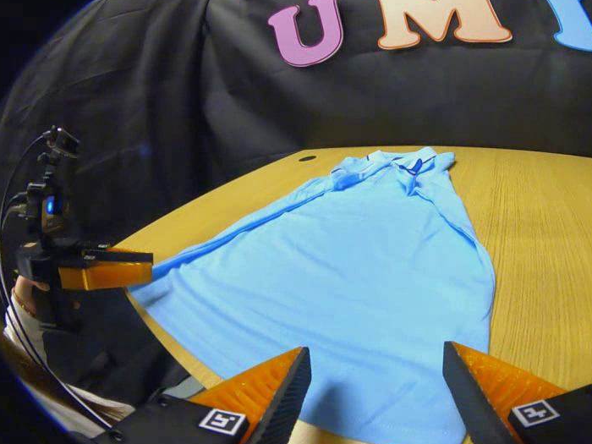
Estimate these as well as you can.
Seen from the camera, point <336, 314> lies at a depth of 21 centimeters.
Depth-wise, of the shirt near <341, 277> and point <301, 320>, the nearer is point <301, 320>.
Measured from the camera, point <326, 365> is 17 centimeters away.
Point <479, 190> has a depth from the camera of 35 centimeters.
